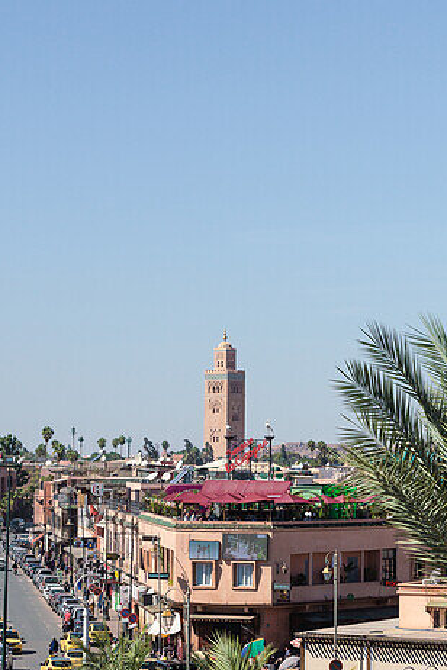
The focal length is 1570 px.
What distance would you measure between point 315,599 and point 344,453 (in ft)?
186

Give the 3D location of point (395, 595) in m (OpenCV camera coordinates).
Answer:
(8.11, 12.30, 73.43)

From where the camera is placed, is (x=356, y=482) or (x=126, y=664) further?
(x=126, y=664)

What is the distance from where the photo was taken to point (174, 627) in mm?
68943

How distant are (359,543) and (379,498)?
194ft

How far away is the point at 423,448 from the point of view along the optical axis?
1434 cm

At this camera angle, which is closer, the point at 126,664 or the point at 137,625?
the point at 126,664

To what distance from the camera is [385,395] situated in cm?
1421

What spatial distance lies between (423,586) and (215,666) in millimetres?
43219

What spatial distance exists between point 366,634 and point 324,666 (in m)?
2.03

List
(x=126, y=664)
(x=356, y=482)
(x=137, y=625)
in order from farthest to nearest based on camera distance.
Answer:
(x=137, y=625), (x=126, y=664), (x=356, y=482)

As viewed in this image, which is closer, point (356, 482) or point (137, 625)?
point (356, 482)

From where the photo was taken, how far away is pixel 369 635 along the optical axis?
58024 mm

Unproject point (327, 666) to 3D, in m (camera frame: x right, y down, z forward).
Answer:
(3.91, 12.51, 58.57)

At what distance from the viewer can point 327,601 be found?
7083 centimetres

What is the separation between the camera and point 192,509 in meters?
73.8

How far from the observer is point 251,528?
69112 millimetres

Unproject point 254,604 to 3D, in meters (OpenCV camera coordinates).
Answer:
(1.36, 11.80, 68.31)

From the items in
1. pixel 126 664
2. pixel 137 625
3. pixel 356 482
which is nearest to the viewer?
pixel 356 482

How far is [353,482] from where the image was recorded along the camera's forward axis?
14.4m

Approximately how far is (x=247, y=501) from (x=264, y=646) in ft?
37.3

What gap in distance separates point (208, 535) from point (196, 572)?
6.24 ft

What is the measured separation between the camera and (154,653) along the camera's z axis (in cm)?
7185
